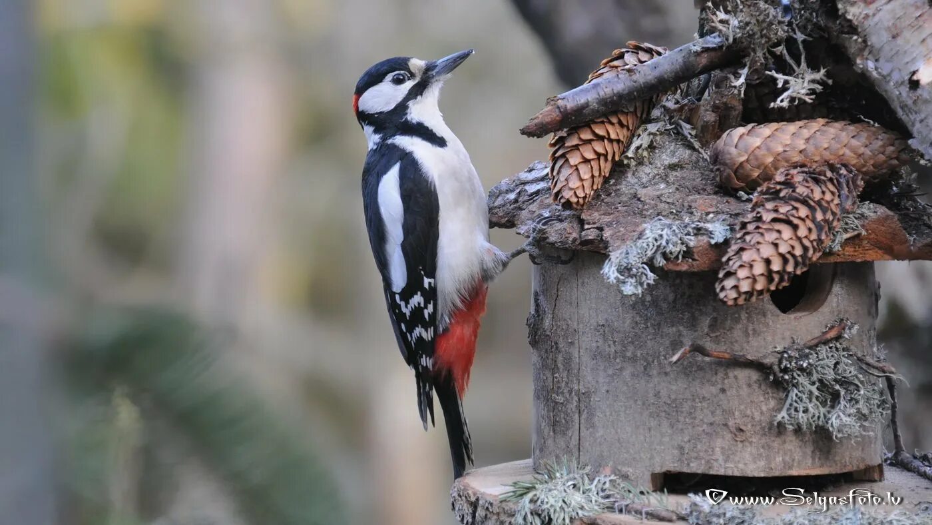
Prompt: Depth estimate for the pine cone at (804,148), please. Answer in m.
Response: 0.597 m.

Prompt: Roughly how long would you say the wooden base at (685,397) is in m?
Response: 0.165 m.

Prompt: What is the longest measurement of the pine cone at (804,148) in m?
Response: 0.090 m.

